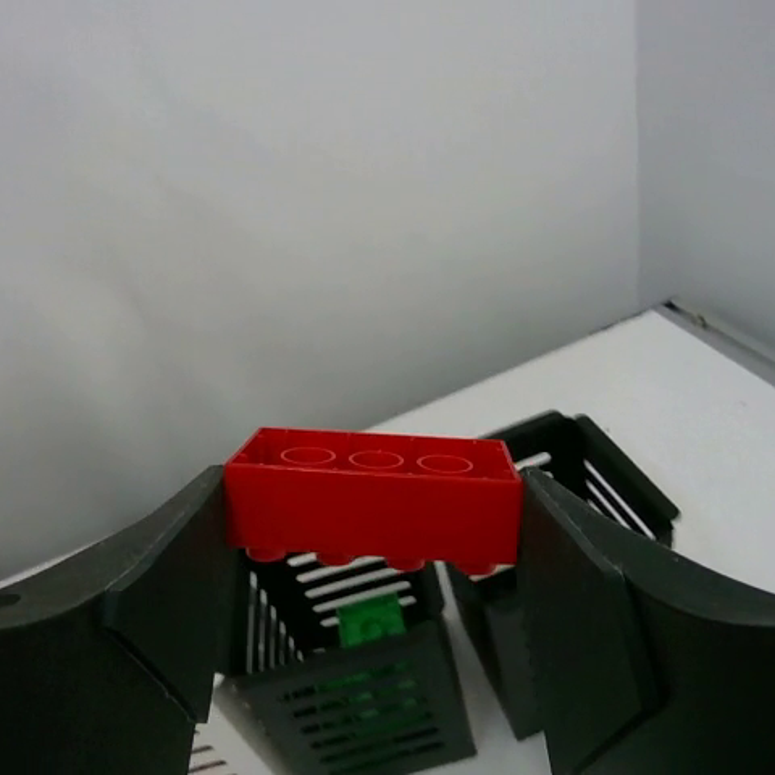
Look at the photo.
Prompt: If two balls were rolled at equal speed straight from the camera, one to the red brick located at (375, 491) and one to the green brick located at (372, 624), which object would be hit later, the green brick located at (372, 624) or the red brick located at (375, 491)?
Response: the green brick

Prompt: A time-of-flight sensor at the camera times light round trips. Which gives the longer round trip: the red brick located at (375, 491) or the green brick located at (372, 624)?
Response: the green brick

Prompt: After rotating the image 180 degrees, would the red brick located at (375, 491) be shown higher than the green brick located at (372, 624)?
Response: no

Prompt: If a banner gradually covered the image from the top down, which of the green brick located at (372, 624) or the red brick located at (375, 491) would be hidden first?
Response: the red brick

